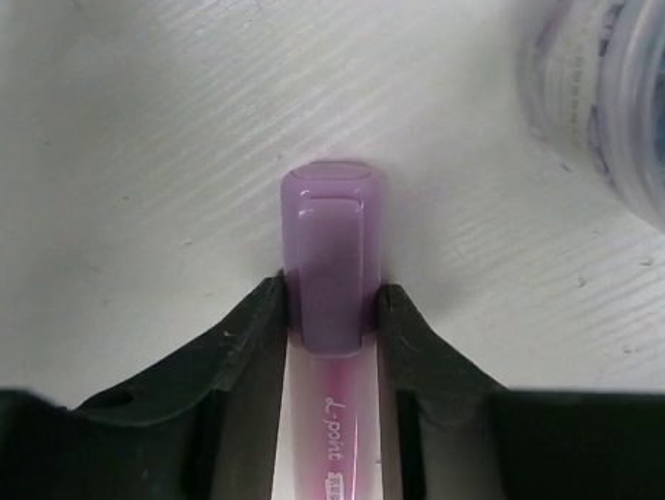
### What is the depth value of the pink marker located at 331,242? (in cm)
13.1

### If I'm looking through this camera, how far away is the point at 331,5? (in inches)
4.8

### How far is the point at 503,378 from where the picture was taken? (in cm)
16.0

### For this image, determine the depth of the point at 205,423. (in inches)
2.6

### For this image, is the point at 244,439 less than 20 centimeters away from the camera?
yes

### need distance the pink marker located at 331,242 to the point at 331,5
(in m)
0.052

